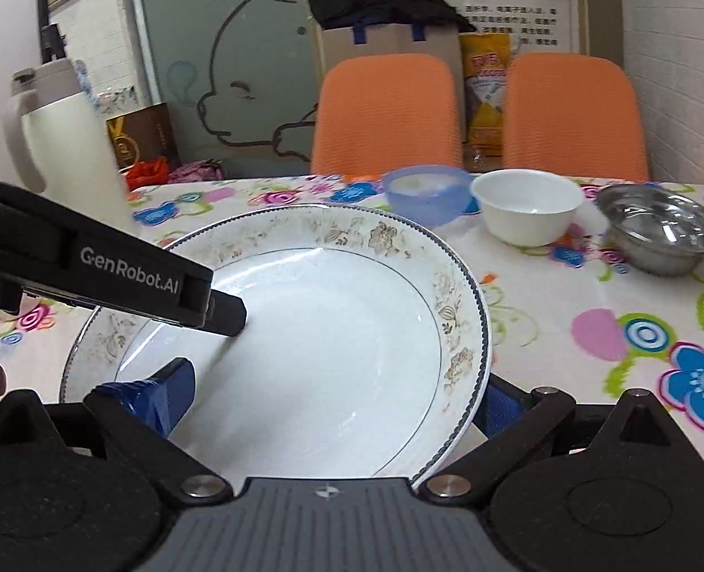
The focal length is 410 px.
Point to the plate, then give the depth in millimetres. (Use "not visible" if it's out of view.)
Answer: (340, 344), 160mm
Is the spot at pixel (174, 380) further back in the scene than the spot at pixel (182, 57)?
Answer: No.
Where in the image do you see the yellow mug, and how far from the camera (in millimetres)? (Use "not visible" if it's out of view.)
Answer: not visible
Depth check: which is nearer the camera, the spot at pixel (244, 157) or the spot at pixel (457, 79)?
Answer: The spot at pixel (457, 79).
